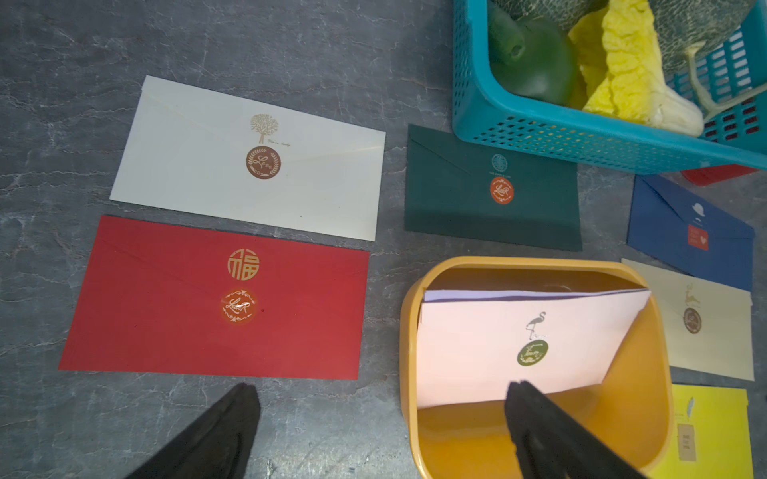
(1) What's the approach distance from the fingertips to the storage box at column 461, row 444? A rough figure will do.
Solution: 78 millimeters.
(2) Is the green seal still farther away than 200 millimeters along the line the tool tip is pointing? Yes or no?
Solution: No.
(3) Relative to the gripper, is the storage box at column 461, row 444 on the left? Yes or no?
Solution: No.
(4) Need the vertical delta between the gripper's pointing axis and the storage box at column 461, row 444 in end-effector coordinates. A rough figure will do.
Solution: Down 178 millimeters.
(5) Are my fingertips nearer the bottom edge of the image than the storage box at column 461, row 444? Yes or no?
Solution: No.
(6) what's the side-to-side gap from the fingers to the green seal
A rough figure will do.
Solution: Right 139 millimeters.
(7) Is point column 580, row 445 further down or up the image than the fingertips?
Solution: Down.
